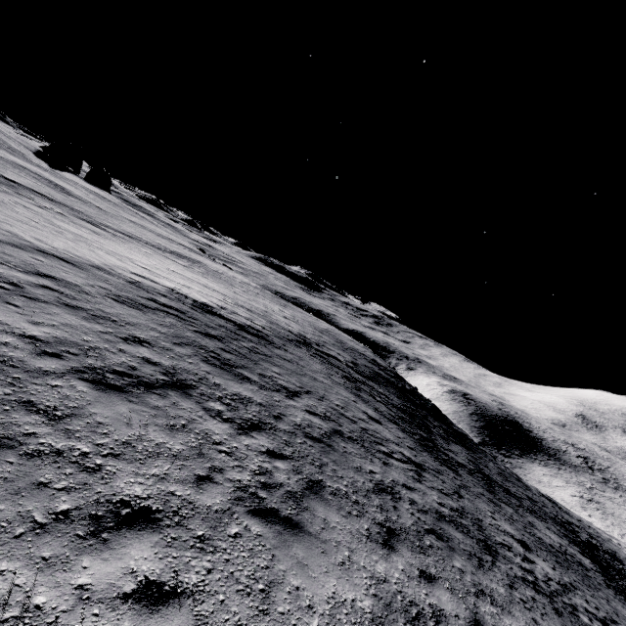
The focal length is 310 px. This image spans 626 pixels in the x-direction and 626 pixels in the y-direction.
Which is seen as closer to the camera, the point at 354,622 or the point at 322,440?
the point at 354,622

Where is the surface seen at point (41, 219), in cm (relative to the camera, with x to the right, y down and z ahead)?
(-1496, -515, 1725)

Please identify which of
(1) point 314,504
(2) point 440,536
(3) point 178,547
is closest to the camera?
(3) point 178,547

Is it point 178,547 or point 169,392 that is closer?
point 178,547

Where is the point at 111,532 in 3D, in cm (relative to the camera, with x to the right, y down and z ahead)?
(-250, 273, 389)

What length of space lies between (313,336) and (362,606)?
23090mm

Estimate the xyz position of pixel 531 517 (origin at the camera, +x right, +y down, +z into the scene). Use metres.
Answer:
(14.20, 13.31, 20.33)

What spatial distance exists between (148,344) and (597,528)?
50.5m

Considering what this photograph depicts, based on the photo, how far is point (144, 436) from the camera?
5.68 meters

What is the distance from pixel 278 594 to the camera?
4.31 metres

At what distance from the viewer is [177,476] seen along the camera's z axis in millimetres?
5242

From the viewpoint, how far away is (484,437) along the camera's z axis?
77438 millimetres

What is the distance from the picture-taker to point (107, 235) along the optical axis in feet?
75.8

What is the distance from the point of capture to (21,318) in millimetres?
7031

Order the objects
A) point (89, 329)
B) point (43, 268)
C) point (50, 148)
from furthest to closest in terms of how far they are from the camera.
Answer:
point (50, 148) > point (43, 268) > point (89, 329)

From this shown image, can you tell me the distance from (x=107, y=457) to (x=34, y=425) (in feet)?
3.68

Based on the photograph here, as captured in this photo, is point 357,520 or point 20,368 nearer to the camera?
point 20,368

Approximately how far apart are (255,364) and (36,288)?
7.43 meters

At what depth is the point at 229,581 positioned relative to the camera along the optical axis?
4.09m

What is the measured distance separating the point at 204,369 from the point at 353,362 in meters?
19.7

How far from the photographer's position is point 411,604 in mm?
5645

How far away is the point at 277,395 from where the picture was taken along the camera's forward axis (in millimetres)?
11219

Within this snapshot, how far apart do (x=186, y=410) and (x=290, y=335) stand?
15734 mm
